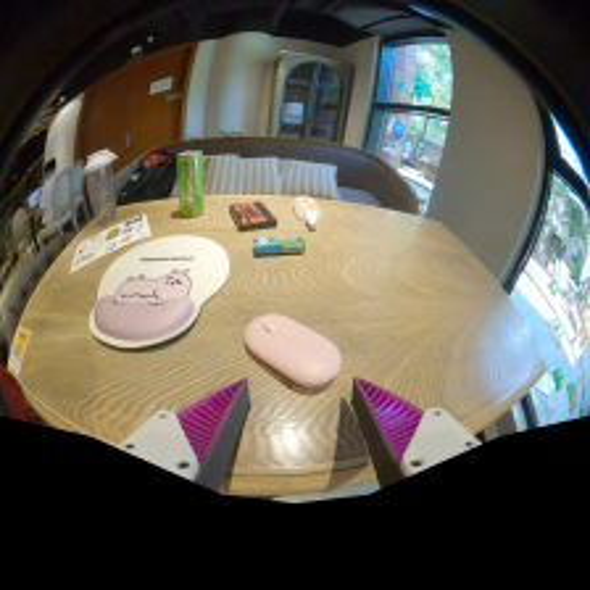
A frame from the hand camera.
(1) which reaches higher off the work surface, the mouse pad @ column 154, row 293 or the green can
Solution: green can
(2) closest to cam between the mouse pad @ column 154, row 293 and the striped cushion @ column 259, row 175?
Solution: mouse pad
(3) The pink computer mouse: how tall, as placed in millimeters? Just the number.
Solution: 20
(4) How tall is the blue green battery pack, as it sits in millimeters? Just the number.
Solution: 21
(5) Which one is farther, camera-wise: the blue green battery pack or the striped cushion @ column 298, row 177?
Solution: striped cushion
